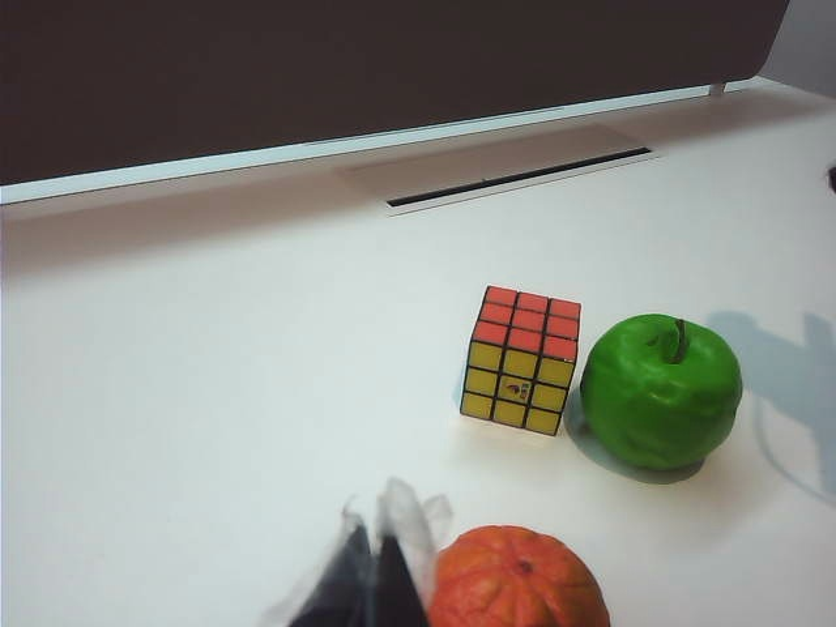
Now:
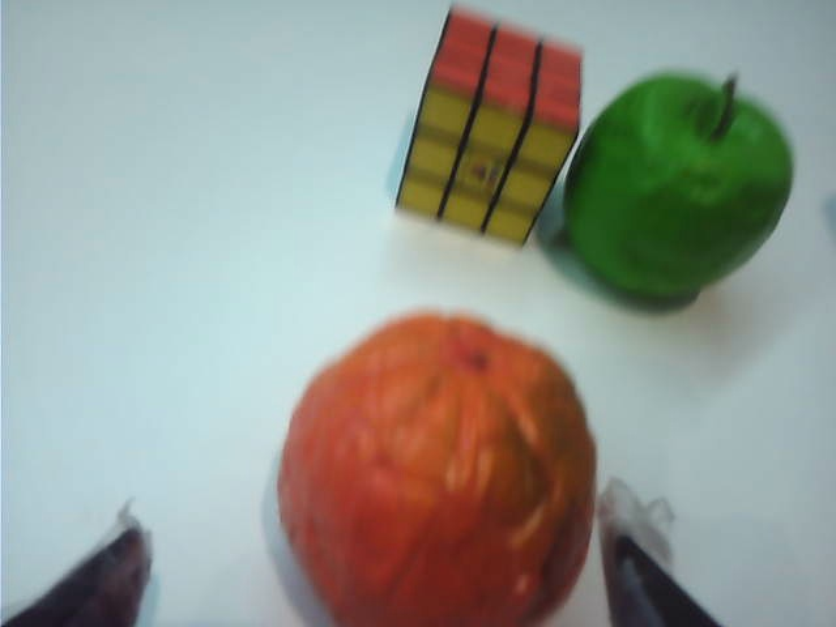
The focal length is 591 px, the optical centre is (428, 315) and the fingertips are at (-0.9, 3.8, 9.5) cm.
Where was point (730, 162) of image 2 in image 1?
[683, 378]
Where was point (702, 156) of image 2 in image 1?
[661, 375]
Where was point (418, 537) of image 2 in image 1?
out of view
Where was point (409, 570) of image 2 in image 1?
out of view
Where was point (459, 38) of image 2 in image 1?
[493, 305]
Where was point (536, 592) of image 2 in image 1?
out of view
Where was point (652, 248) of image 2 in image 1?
[641, 437]
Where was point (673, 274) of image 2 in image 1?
[665, 455]
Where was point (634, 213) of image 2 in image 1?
[624, 414]
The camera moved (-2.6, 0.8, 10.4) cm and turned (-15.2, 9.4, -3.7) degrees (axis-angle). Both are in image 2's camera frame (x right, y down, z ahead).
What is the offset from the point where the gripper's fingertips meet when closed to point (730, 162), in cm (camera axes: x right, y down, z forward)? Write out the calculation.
Same point in image 1: (683, 378)
Lens distortion: small
With the camera's turn undone = (683, 378) rotated by (15.2, -9.4, 3.7) degrees = (576, 233)
Disparity in x = 576 − 730 = -154 px
Pixels from centre = 576 − 428 = 148 px
Depth = (focal length × move right − pixels from centre × move ahead) / disparity = (591 × (-2.6) − 148 × 10.4) / (-154) = (-1536.6 − 1539.2) / (-154) = -3075.8 / (-154) = 20.0 cm
Right of the camera = (x − centre x) × depth / focal length = (730 − 428) × 20.0 / 591 = 10.2 cm
Down from the camera = (y − centre y) × depth / focal length = (162 − 315) × 20.0 / 591 = -5.2 cm
Offset = (right, down, depth) − fingertips = (10.2, -5.2, 20.0) − (-0.9, 3.8, 9.5) = (11.1, -9.0, 10.5) cm
Between the fingers? no
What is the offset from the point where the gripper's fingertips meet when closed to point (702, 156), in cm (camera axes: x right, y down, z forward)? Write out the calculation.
Same point in image 1: (661, 375)
Lens distortion: small
With the camera's turn undone = (661, 375) rotated by (15.2, -9.4, 3.7) degrees = (556, 229)
Disparity in x = 556 − 702 = -146 px
Pixels from centre = 556 − 428 = 128 px
Depth = (focal length × move right − pixels from centre × move ahead) / disparity = (591 × (-2.6) − 128 × 10.4) / (-146) = (-1536.6 − 1331.2) / (-146) = -2867.8 / (-146) = 19.6 cm
Right of the camera = (x − centre x) × depth / focal length = (702 − 428) × 19.6 / 591 = 9.1 cm
Down from the camera = (y − centre y) × depth / focal length = (156 − 315) × 19.6 / 591 = -5.3 cm
Offset = (right, down, depth) − fingertips = (9.1, -5.3, 19.6) − (-0.9, 3.8, 9.5) = (10.0, -9.1, 10.1) cm
Between the fingers? no
